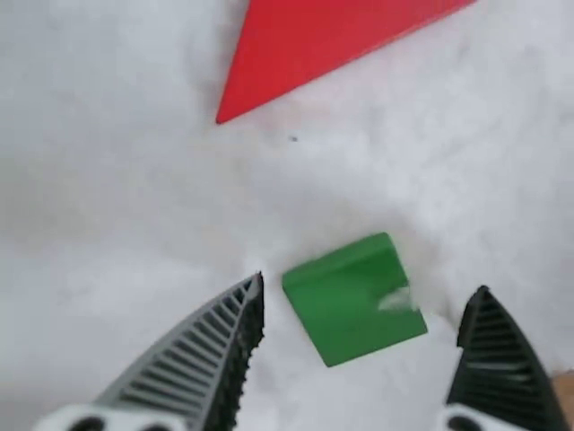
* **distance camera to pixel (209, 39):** 4.1 inches
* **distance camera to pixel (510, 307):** 5.3 inches
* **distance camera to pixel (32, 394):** 5.8 inches
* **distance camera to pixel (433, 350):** 5.5 inches
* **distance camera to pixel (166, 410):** 3.1 inches
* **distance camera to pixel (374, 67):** 4.1 inches
